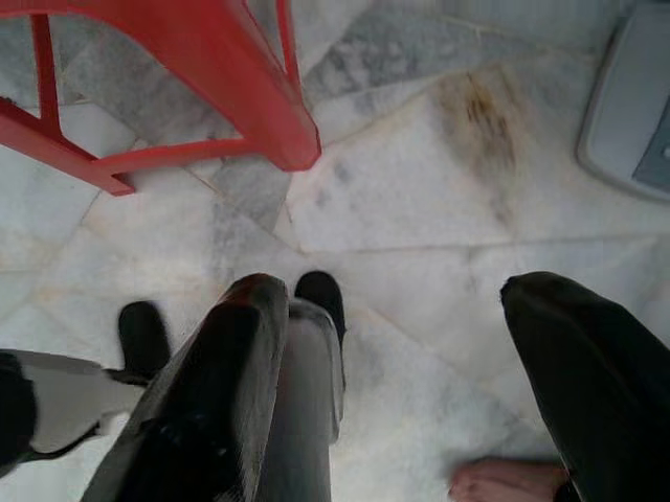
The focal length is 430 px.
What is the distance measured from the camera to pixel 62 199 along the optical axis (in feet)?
2.18

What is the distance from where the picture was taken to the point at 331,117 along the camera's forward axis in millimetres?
650

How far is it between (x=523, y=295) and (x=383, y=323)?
22.50 inches

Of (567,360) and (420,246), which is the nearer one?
(567,360)

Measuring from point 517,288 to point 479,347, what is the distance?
1.944 feet

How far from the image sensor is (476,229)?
645 mm

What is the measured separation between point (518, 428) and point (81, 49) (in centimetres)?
88.9

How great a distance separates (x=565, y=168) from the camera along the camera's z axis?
0.63 m

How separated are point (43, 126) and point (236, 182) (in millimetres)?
256

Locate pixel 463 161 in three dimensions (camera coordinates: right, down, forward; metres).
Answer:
(0.192, -0.128, 0.640)

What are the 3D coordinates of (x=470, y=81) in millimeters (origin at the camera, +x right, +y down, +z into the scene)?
(203, -249, 637)

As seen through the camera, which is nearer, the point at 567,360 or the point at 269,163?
the point at 567,360

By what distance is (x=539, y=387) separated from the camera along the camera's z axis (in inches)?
3.42

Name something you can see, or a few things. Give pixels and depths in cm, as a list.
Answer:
- stool [283,116]: 46.1 cm

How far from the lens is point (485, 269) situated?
25.22 inches

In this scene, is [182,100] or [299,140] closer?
[299,140]

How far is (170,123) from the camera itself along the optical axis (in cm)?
65.5

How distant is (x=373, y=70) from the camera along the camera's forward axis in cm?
64.7
